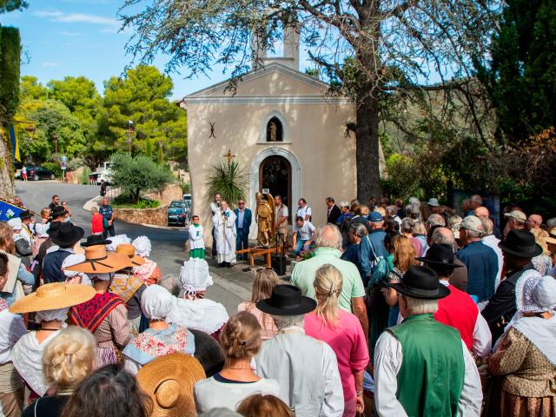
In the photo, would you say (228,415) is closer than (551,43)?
Yes

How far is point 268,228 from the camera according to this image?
530 inches

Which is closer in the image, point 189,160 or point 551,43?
point 551,43

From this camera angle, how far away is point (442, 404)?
3084 millimetres

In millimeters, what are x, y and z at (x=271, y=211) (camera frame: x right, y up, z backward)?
(-172, -80, -13352)

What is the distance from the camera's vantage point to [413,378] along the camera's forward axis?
3.05 metres

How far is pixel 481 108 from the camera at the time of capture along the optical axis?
15.0m

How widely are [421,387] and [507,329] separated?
1.01 m

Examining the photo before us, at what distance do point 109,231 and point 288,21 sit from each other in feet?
30.6

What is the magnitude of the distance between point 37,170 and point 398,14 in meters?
46.3

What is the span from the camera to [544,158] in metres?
10.3

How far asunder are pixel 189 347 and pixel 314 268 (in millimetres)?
1535

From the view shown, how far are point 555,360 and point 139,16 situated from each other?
13476 millimetres

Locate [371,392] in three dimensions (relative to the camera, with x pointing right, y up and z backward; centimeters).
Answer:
(79, -155, -426)

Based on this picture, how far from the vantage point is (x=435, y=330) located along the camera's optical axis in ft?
10.2

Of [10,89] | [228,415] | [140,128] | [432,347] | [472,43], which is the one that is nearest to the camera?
[228,415]

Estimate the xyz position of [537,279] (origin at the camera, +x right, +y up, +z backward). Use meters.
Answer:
(1.86, -0.51, -3.62)

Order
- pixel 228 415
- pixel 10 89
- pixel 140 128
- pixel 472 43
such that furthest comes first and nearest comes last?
pixel 140 128
pixel 10 89
pixel 472 43
pixel 228 415

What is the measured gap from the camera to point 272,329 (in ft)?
13.4

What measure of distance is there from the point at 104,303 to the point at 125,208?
26.7 metres

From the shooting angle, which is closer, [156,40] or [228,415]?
[228,415]

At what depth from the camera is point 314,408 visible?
3146 millimetres

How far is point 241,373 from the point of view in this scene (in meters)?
2.79
